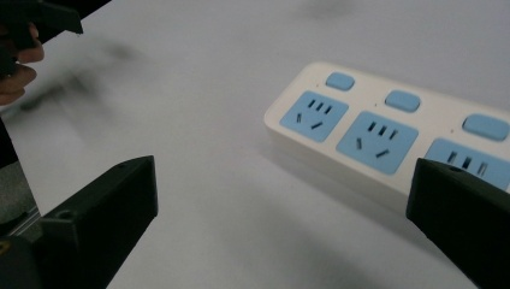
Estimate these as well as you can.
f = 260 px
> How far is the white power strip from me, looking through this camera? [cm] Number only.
15.2
